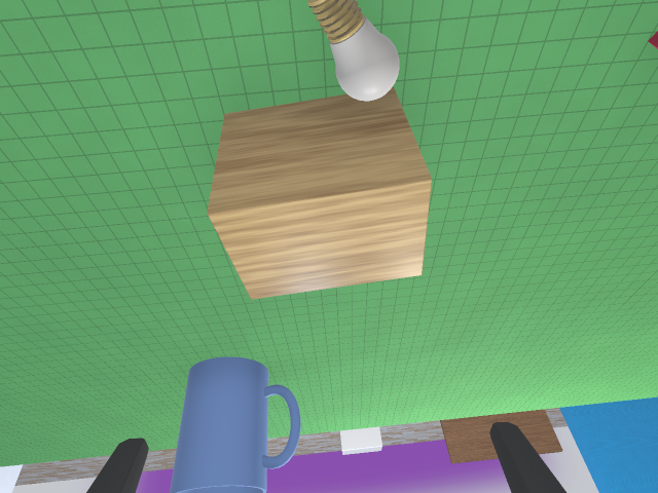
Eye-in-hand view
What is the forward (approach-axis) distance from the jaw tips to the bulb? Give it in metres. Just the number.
0.106
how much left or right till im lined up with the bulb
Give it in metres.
right 0.018
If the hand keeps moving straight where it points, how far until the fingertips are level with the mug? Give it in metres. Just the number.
0.143
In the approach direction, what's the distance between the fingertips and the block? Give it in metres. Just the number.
0.068
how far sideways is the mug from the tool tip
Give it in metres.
left 0.083
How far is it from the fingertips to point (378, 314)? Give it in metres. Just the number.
0.250
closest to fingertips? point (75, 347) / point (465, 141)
point (465, 141)
